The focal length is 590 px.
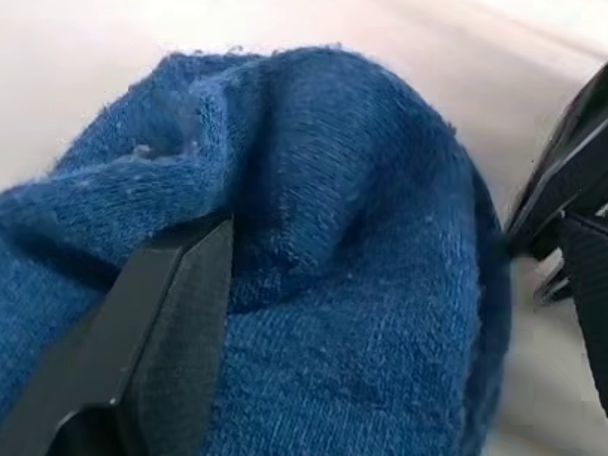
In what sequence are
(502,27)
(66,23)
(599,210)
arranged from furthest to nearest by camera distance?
(502,27)
(66,23)
(599,210)

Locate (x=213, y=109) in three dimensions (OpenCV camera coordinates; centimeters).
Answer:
(-1.5, -2.0, 9.8)

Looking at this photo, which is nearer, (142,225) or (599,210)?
(142,225)

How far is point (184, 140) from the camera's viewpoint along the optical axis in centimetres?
10.2

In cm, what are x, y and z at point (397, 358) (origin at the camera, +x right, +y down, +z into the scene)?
(1.4, 2.0, 9.0)

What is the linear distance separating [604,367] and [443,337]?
0.94 inches

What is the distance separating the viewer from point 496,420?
0.105 meters

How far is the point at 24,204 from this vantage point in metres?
0.085

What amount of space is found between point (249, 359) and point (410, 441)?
2.7 cm

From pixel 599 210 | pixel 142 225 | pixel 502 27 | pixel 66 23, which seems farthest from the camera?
pixel 502 27

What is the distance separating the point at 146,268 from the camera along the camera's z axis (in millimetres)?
77

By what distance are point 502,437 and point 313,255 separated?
0.152ft

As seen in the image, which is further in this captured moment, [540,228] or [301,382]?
[540,228]

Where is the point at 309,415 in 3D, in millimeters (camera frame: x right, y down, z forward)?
(1, 27, 86)

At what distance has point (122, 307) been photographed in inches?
2.74

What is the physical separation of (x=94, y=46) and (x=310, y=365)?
0.111 metres

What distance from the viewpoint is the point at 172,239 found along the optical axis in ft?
0.286

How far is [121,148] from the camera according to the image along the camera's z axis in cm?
10.7

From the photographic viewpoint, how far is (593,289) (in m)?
0.087

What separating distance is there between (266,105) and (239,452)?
2.26 inches

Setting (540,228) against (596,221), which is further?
(540,228)

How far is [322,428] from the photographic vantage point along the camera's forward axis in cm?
8.5

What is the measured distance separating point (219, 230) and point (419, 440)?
0.143ft
